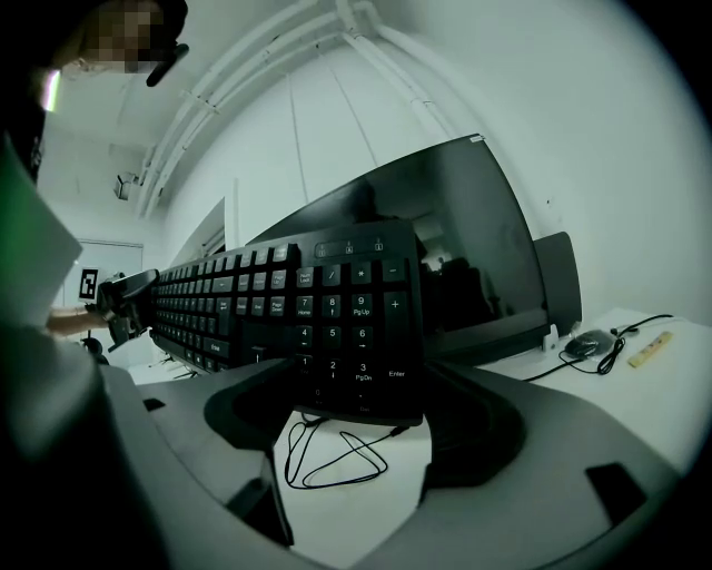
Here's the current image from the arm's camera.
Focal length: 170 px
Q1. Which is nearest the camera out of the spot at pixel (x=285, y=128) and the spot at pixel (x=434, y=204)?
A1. The spot at pixel (x=434, y=204).

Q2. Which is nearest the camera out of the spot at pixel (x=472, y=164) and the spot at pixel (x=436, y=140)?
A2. The spot at pixel (x=472, y=164).

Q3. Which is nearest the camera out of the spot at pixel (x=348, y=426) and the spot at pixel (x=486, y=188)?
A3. The spot at pixel (x=486, y=188).

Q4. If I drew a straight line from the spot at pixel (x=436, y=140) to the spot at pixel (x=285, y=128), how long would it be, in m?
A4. About 0.83 meters.

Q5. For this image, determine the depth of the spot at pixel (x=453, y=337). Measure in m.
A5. About 0.24 meters.

